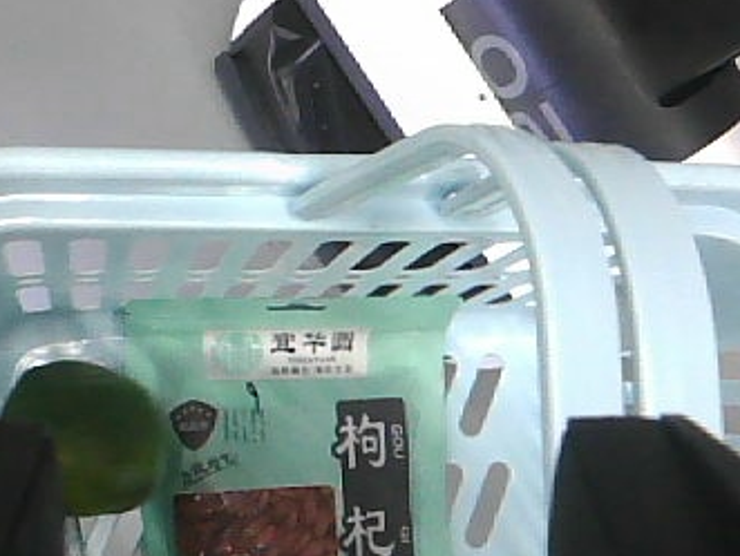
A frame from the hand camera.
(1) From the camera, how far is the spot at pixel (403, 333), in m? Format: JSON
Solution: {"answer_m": 0.416}
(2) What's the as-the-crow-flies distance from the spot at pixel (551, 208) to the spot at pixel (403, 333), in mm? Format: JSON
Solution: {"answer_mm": 214}
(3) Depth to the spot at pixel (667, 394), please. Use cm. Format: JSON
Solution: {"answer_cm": 19.8}
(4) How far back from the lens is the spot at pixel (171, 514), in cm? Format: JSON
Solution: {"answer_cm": 39.2}
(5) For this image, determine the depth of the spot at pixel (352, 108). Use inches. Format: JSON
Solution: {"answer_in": 38.2}
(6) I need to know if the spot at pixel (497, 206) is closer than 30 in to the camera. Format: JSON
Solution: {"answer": true}
